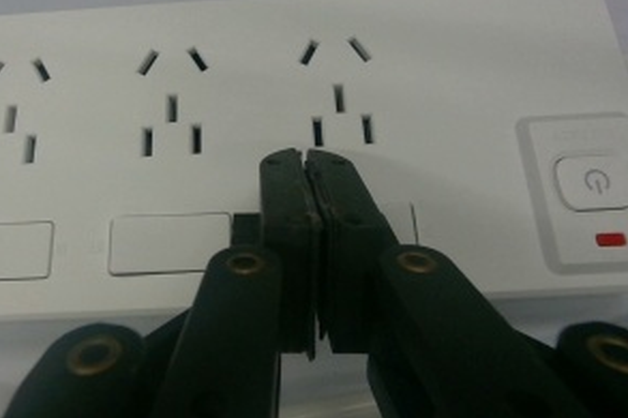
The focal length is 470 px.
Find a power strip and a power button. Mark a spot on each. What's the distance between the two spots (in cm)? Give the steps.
Power strip: at (58, 136), depth ≈ 12.3 cm
Power button: at (596, 183), depth ≈ 11.0 cm
Gap in the image plane ≈ 13.4 cm
Depth gap = 12.3 − 11.0 = 1.3 cm
Distance = √(gap in the image plane² + depth gap²) = √(13.4² + 1.3²) = 13.5 cm
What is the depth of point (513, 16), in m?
0.127
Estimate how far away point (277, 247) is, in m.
0.076
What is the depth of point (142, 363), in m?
0.059
